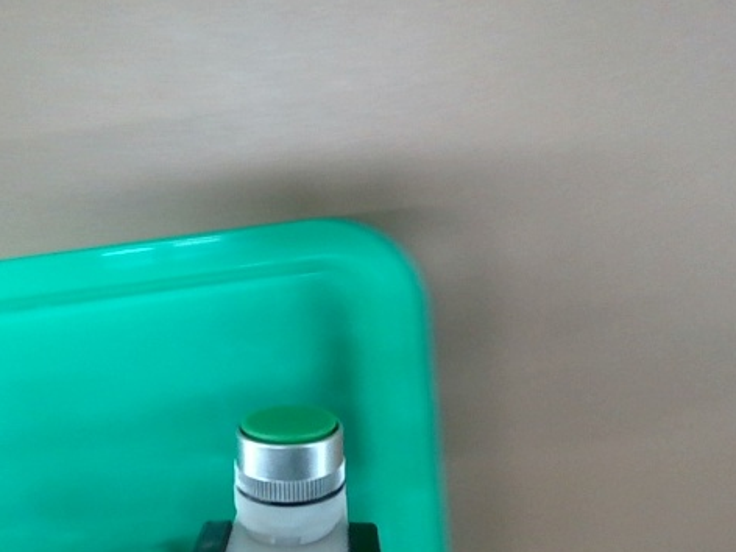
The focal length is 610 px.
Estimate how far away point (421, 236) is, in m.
0.24
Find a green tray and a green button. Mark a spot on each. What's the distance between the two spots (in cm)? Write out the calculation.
Green tray: pixel (31, 415), depth ≈ 26.0 cm
Green button: pixel (281, 424), depth ≈ 14.0 cm
Offset across the image ≈ 11.8 cm
Depth offset = 26.0 - 14.0 = 12.0 cm
Distance = sqrt(offset across the image^2 + depth offset^2) = sqrt(11.8^2 + 12.0^2) = 16.8 cm
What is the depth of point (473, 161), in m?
0.23
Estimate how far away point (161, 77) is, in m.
0.22
